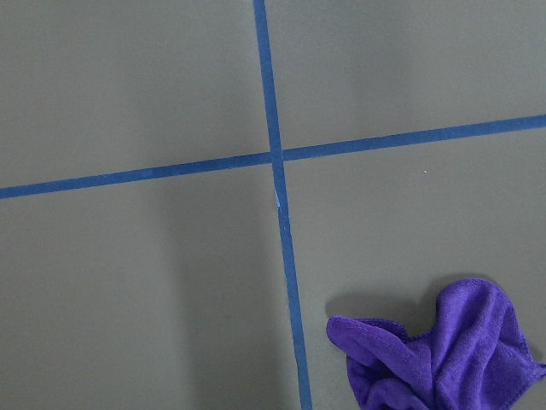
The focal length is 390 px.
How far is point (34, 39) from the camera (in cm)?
36.8
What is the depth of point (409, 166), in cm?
33.6
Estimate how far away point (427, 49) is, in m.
0.327
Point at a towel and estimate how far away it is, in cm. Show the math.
Location: (473, 363)
Edge pixels: (349, 382), (522, 334)
Size in pixels = √((522 − 349)² + (382 − 334)²) = 180 px
Physical size ≈ 14.9 cm
Distance from the camera = focal length × physical size / size in pixels = 390 × 14.9 / 180 = 32.3 cm
